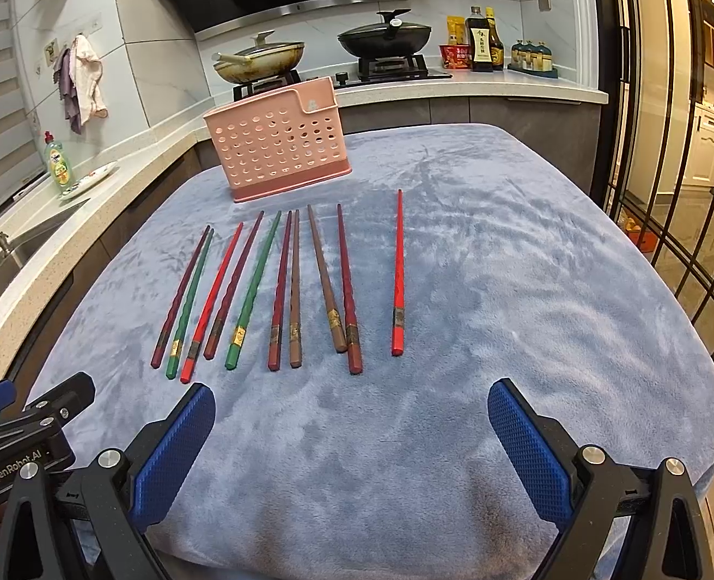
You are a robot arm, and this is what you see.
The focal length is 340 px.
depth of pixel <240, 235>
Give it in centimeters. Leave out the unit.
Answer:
39.3
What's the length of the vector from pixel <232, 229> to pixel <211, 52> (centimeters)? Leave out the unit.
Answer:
126.2
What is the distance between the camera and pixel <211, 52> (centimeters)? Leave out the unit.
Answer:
109.3
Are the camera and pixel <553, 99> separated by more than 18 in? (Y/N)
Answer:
Y
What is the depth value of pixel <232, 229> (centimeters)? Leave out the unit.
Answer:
41.2
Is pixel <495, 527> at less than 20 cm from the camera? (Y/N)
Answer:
Y
